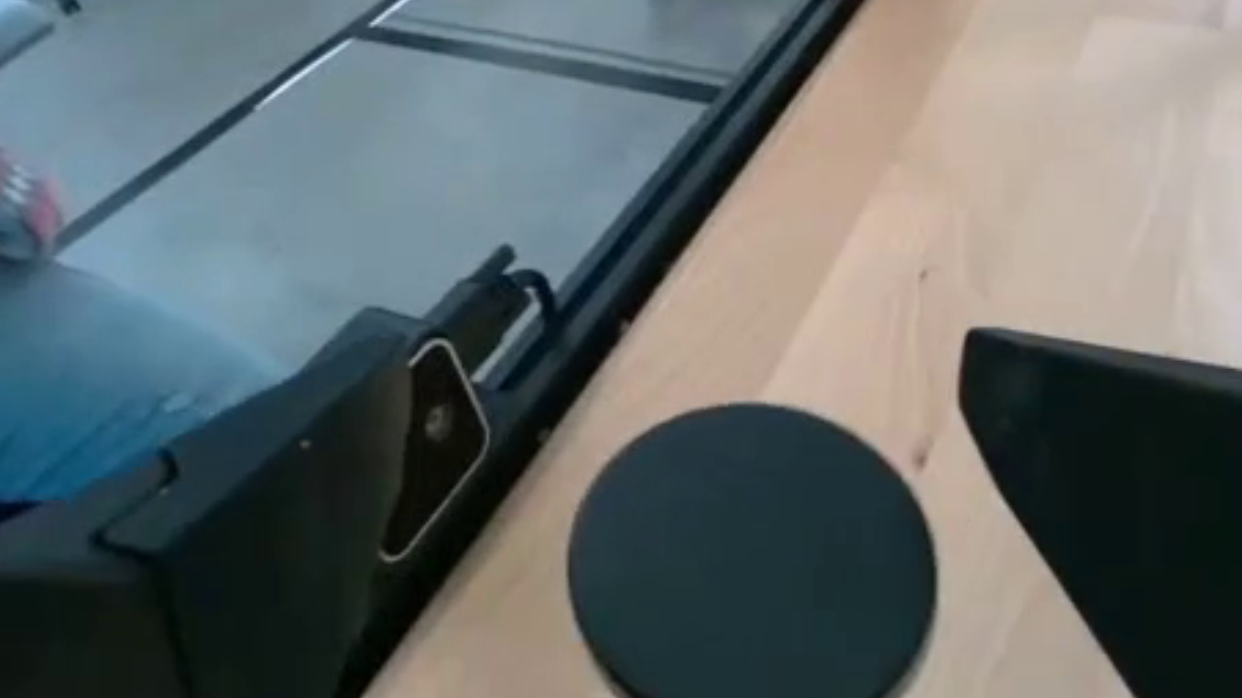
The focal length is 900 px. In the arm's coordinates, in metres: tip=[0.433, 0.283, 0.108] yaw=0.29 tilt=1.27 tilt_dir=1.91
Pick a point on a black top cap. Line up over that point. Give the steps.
Black top cap: at (754, 553)
Going straight down, the gripper lands at: (713, 470)
Offset right in the picture ~ 0.004 m
Offset up in the picture ~ -0.013 m
Picture right, in the arm's axes = (cos(yaw), sin(yaw)) = (cos(0.29), sin(0.29)) = (0.958, 0.286)
Picture up, in the arm's axes = (-sin(yaw), cos(yaw)) = (-0.286, 0.958)
Move = offset right * picture right + offset up * picture up = 0.004 * (0.958, 0.286) + (-0.013) * (-0.286, 0.958) = (0.008, -0.011) m
Target = tip + move = (0.433, 0.283) + (0.008, -0.011) = (0.441, 0.272) m
Length of the move = sqrt(0.008**2 + (-0.011)**2) = 0.014 m
Lined up before moving (within 0.02 m)? 0.014 < 0.02, so yes
